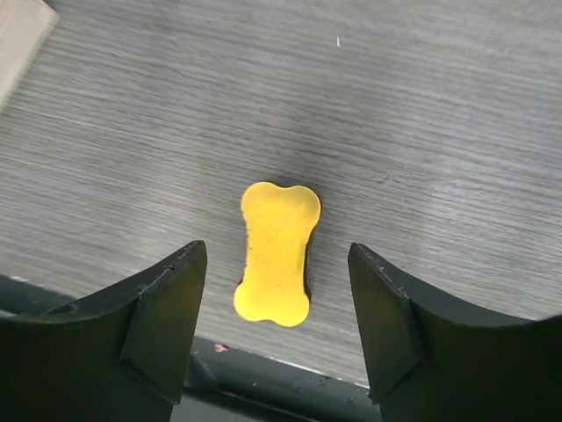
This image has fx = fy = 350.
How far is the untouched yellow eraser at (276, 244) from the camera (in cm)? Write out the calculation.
Actual size ≈ 6.9 cm
Endpoints: (267, 320), (283, 186)
Size in pixels = √((283 - 267)² + (320 - 186)²) = 135 px
Depth = focal length · actual size / size in pixels = 350 · 6.9 / 135 = 17.9 cm
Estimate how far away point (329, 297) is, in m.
0.189
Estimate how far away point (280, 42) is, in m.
0.169
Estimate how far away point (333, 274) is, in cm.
18.6
